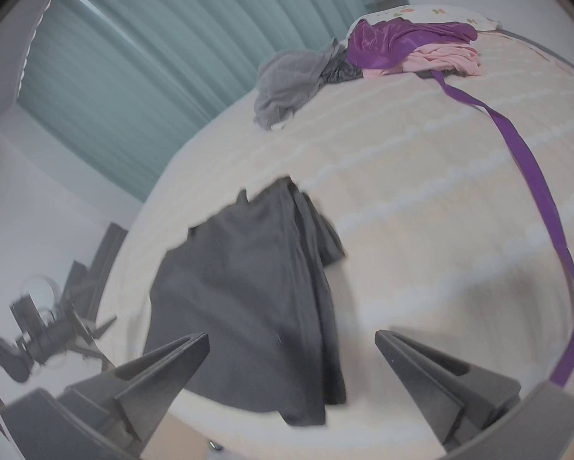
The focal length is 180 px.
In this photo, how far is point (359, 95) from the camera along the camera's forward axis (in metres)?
0.267

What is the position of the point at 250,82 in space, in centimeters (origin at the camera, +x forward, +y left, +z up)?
(118.5, 27.8, 113.8)

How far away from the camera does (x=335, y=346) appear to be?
105 millimetres

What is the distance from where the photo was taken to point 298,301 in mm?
130

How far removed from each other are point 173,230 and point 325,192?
1.225 ft

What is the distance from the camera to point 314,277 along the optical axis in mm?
134

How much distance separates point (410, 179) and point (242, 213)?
0.600 ft

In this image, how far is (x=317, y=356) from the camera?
4.07 inches

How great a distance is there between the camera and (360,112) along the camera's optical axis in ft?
0.777

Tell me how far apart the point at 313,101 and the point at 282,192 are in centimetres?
28.9

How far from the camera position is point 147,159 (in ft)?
5.331

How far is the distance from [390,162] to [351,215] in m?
0.072

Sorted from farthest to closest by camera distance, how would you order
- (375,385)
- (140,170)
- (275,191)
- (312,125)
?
(140,170), (312,125), (275,191), (375,385)

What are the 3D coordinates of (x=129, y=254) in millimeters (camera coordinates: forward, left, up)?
(615, 657, -87)

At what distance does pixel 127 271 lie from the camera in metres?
0.526

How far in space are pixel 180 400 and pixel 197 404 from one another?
0.133 feet

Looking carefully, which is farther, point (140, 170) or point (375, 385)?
point (140, 170)

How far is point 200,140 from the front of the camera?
884 millimetres

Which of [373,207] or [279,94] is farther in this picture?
[279,94]

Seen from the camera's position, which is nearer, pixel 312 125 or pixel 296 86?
pixel 312 125

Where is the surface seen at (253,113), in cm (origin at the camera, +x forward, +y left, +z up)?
(54.5, 10.8, 38.1)

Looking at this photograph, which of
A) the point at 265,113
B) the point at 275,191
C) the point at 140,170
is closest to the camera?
the point at 275,191

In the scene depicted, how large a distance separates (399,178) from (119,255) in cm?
125.7
